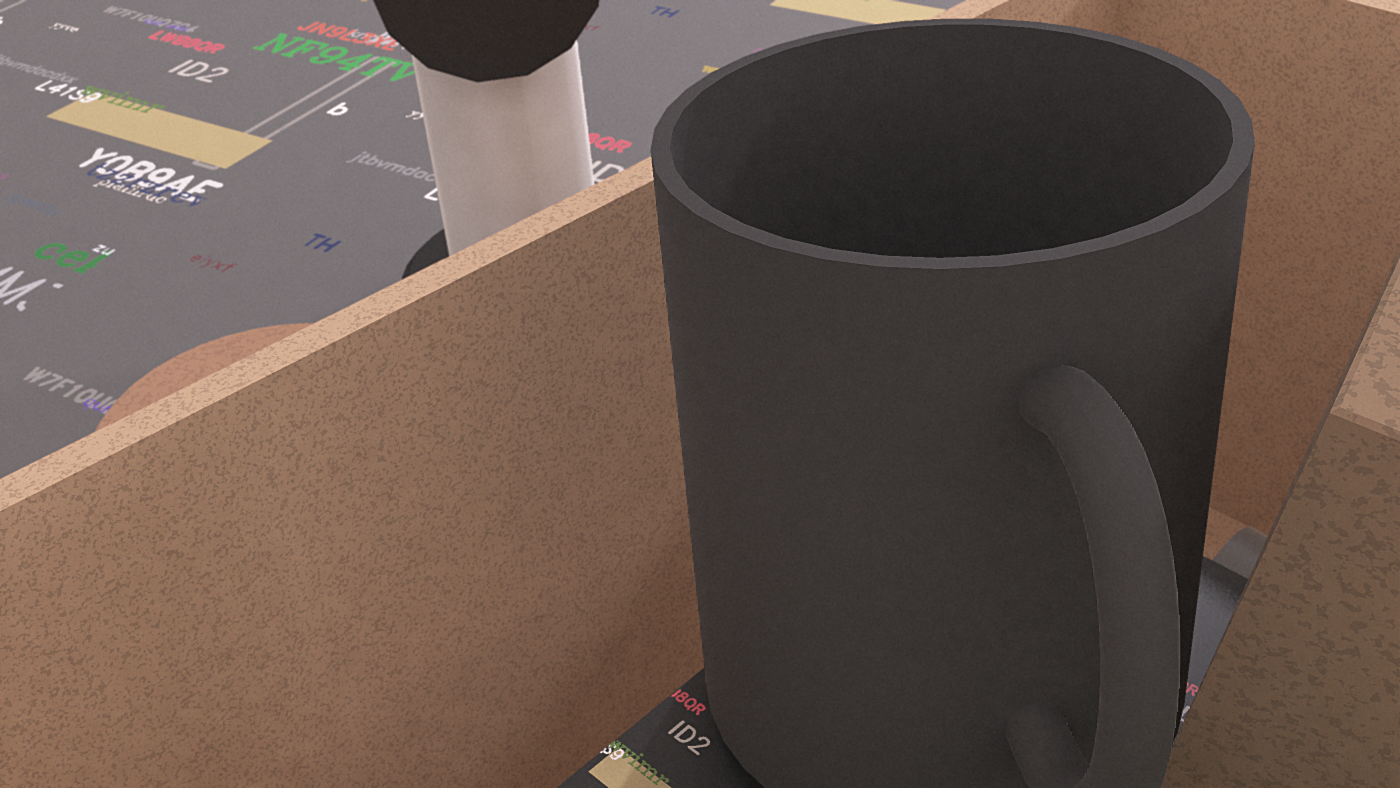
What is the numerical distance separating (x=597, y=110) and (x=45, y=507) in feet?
1.668

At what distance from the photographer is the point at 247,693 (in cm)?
30.7

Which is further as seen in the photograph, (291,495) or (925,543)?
(291,495)

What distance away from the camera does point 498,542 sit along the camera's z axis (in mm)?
340

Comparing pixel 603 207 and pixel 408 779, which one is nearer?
pixel 603 207

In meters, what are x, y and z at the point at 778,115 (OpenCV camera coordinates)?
(0.014, -0.049, 0.279)

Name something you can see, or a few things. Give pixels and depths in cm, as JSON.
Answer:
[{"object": "mug", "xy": [941, 391], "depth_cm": 21.6}]

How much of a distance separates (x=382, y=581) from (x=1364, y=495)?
0.634ft

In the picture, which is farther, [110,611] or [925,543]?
[110,611]

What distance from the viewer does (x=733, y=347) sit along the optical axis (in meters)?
0.230

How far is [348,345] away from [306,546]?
0.042 m

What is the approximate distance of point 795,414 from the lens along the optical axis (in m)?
0.228

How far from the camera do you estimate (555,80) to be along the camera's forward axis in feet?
1.671

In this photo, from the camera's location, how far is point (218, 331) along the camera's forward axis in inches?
23.97

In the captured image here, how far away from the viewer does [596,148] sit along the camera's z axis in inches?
27.97

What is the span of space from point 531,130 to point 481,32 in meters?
0.044

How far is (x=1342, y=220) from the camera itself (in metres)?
0.405

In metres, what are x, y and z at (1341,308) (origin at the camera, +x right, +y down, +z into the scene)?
(0.170, -0.023, 0.417)
